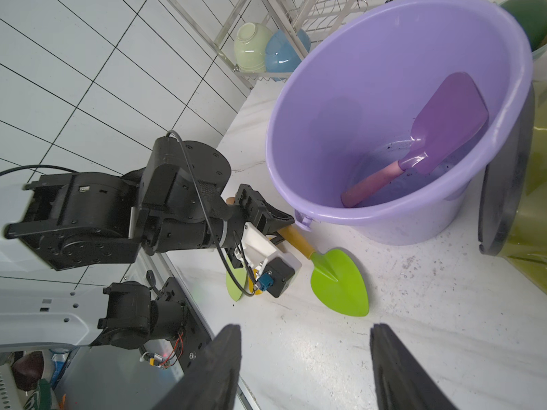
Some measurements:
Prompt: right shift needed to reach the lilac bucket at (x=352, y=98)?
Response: Yep

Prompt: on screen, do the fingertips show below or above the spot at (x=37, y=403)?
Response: Above

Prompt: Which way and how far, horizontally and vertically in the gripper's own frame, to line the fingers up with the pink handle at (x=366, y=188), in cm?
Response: Right by 8.0 centimeters, down by 3.5 centimeters

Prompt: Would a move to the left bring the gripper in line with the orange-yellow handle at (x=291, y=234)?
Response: Yep

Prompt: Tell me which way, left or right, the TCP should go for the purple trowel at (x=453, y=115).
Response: Right

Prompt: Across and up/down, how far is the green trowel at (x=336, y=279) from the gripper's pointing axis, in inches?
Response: Right by 1.6 inches, down by 5.7 inches

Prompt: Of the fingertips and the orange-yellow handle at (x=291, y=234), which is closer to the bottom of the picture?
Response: The fingertips

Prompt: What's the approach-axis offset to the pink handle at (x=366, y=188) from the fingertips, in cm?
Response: ~23.2 centimeters

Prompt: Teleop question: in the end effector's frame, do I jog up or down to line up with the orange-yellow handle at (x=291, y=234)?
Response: Down

